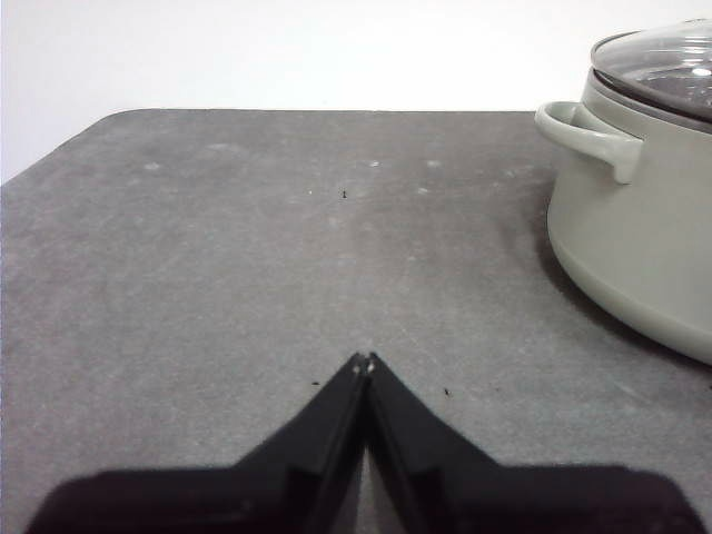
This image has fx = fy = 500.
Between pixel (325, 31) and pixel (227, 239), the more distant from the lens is pixel (325, 31).
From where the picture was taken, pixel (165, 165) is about 54.2 centimetres away.
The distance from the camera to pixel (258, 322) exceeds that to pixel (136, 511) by 27.4 centimetres.
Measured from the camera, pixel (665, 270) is 26.4 centimetres away.
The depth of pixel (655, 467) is 23.7 centimetres.
